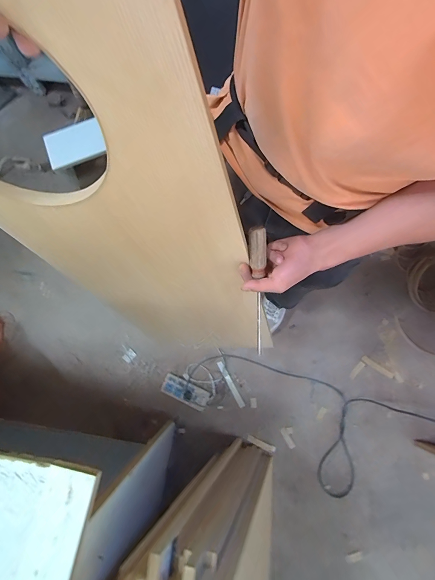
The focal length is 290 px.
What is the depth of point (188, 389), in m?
1.196
